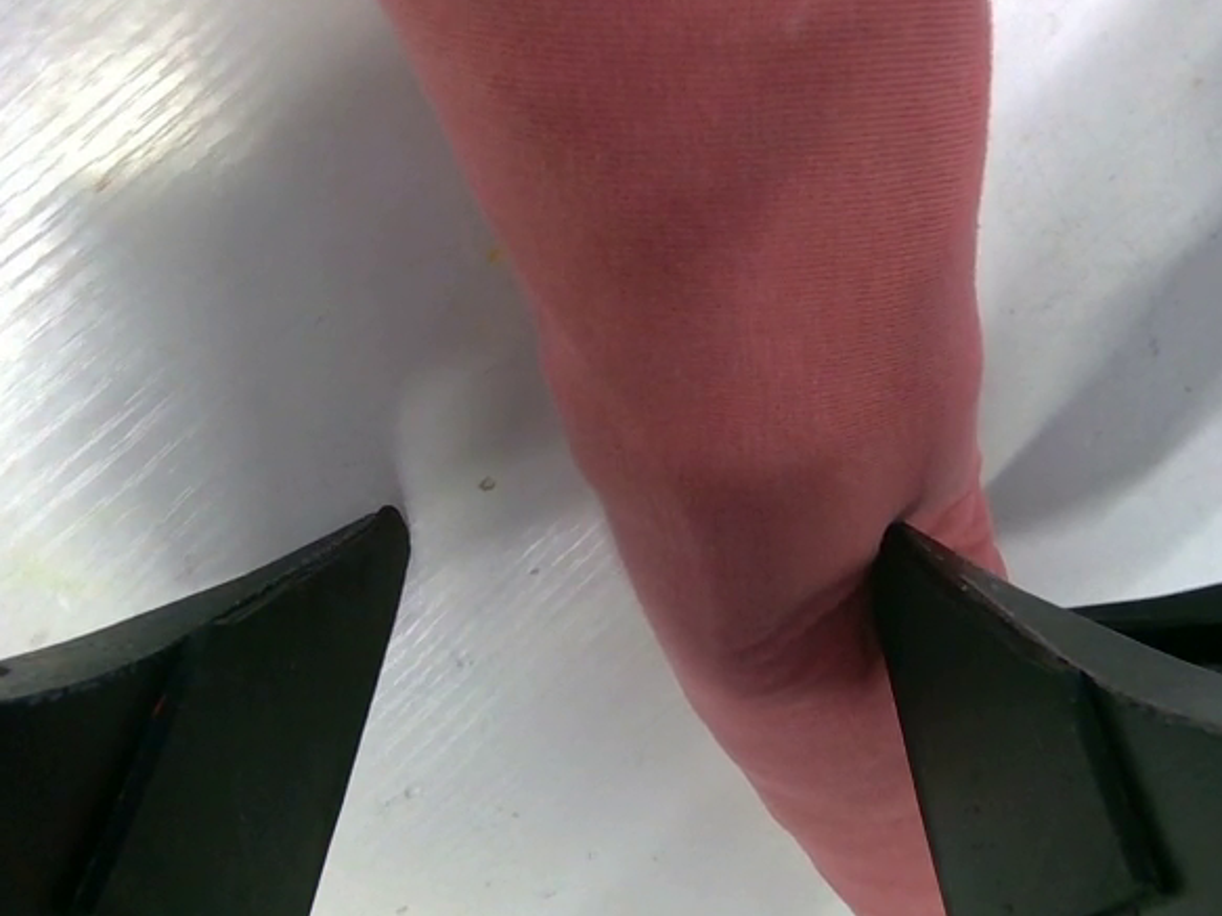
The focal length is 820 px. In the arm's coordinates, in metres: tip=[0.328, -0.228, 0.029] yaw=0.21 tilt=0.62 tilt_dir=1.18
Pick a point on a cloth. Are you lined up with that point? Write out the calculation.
Cloth: at (719, 135)
Where the gripper would land if it went straight down: (635, 536)
Offset right in the picture ~ 0.006 m
Offset up in the picture ~ 0.069 m
Picture right, in the arm's axes = (cos(yaw), sin(yaw)) = (cos(0.21), sin(0.21)) = (0.978, 0.208)
Picture up, in the arm's axes = (-sin(yaw), cos(yaw)) = (-0.208, 0.978)
Move = offset right * picture right + offset up * picture up = 0.006 * (0.978, 0.208) + 0.069 * (-0.208, 0.978) = (-0.008, 0.069) m
Goal = tip + move = (0.328, -0.228) + (-0.008, 0.069) = (0.320, -0.159) m
Distance to move = sqrt((-0.008)**2 + 0.069**2) = 0.069 m
Lined up (within 0.02 m)? 0.069 >= 0.02, so no
